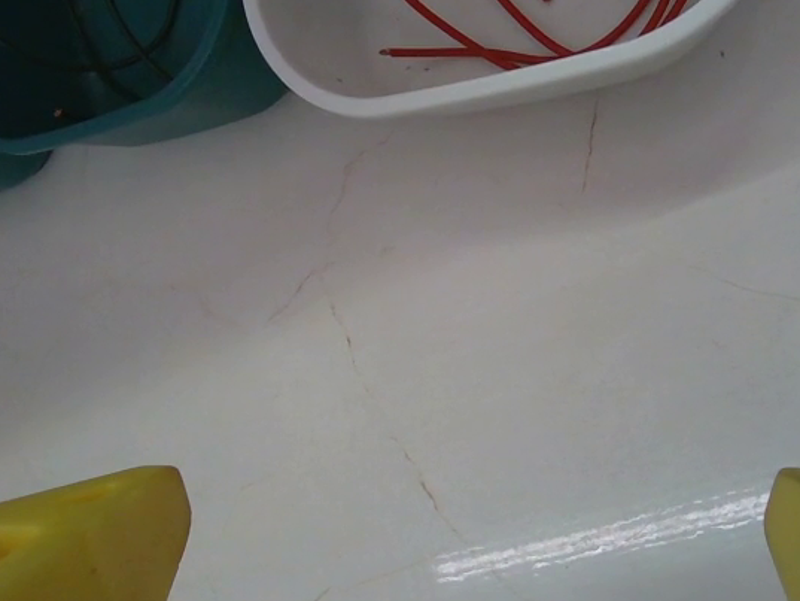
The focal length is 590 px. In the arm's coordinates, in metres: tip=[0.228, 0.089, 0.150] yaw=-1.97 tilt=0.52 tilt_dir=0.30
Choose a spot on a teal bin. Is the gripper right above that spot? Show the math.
Teal bin: pixel (201, 79)
Where the gripper would land: (602, 353)
Offset right in the image ≈ -0.130 m
Offset up in the image ≈ 0.098 m
Image right, in the arm's axes = (cos(yaw), sin(yaw)) = (cos(-1.97), sin(-1.97)) = (-0.389, -0.921)
Image up, in the arm's axes = (-sin(yaw), cos(yaw)) = (0.921, -0.389)
Move = offset right × image right + offset up × image up = -0.130 × (-0.389, -0.921) + 0.098 × (0.921, -0.389) = (0.141, 0.082) m
Target = tip + move = (0.228, 0.089) + (0.141, 0.082) = (0.369, 0.171) m
Distance to move = √(0.141² + 0.082²) = 0.163 m
Lined up (within 0.02 m)? 0.163 ≥ 0.02, so no
